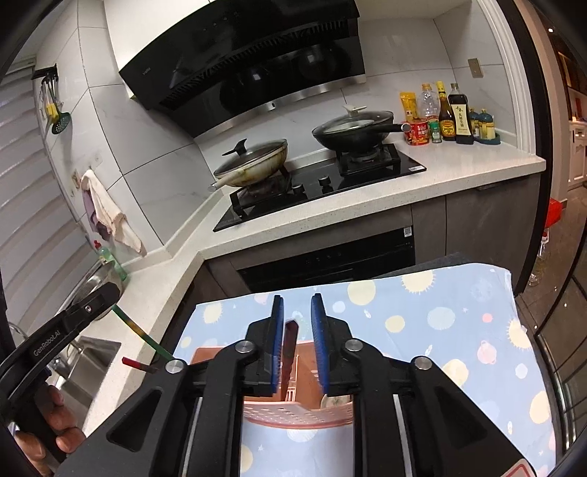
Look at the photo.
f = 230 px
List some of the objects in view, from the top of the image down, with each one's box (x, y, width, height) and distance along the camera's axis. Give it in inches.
green dish soap bottle: [448, 83, 26, 62], 23.0 in
black wok with lid: [312, 105, 99, 48], 25.2 in
red can: [404, 119, 26, 26], 31.0 in
black wok with lid: [210, 139, 78, 51], 29.1 in
black gas stove: [214, 144, 212, 88], 33.4 in
white towel: [81, 169, 64, 85], 23.8 in
green dish soap bottle: [94, 240, 33, 41], 28.8 in

